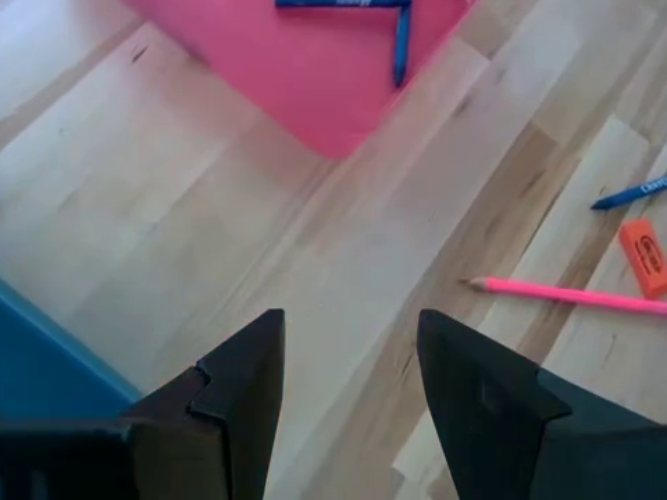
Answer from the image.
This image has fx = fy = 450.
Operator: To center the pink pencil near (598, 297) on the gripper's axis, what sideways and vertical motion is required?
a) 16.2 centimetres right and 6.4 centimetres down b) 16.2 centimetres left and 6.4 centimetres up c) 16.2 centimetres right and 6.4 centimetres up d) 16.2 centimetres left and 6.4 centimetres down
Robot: a) 16.2 centimetres right and 6.4 centimetres down
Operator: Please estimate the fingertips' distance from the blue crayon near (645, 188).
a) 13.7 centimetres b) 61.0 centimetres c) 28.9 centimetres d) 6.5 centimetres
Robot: c) 28.9 centimetres
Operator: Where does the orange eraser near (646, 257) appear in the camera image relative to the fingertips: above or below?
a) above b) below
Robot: a) above
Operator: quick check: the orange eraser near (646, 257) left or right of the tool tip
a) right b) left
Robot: a) right
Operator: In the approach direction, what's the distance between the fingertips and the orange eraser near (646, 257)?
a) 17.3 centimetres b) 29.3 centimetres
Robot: a) 17.3 centimetres
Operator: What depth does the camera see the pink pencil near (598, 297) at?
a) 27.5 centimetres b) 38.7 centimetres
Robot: a) 27.5 centimetres
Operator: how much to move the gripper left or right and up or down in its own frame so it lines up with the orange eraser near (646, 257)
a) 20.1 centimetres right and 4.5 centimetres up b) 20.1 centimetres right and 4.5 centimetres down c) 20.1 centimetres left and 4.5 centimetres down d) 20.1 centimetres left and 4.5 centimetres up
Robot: b) 20.1 centimetres right and 4.5 centimetres down
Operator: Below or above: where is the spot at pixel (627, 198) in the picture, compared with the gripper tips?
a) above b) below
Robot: a) above
